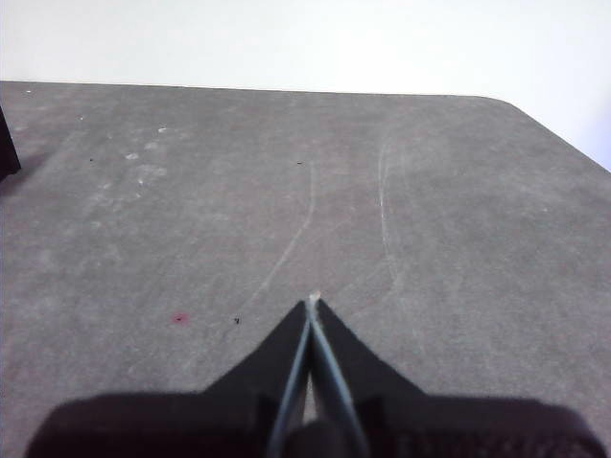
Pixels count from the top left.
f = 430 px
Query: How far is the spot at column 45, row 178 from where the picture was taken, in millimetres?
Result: 435 millimetres.
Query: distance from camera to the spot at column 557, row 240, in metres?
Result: 0.392 metres.
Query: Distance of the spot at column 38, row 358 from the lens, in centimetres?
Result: 25.5 centimetres.
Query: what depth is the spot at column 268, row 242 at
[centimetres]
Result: 36.6 centimetres.
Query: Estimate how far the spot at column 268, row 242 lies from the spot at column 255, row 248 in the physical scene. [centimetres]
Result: 1.3 centimetres.
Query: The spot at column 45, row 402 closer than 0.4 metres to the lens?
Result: Yes.
